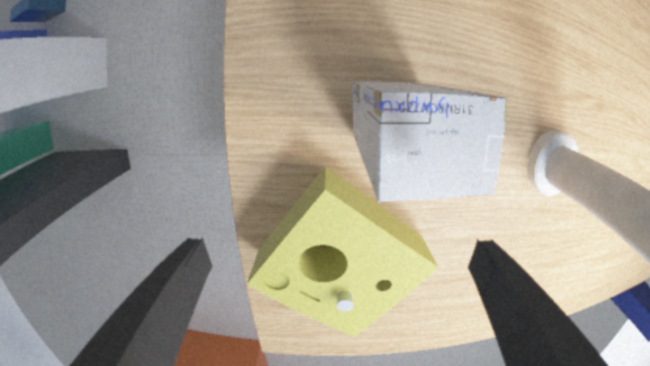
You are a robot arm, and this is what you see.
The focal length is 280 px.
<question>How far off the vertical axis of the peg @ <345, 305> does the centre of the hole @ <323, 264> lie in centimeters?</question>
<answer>5.2</answer>
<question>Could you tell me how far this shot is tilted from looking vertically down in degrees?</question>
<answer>22</answer>
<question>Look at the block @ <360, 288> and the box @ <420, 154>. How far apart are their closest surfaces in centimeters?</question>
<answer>4.4</answer>
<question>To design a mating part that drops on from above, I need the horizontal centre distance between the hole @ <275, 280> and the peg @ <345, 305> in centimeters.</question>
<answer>7.8</answer>
